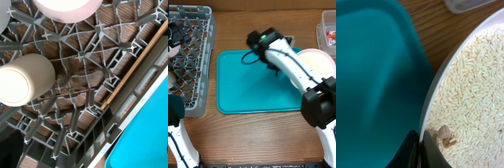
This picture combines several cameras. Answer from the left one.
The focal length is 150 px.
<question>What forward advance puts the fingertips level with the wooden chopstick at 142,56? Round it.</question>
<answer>Approx. 20 centimetres</answer>
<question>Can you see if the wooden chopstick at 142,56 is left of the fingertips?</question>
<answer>No</answer>
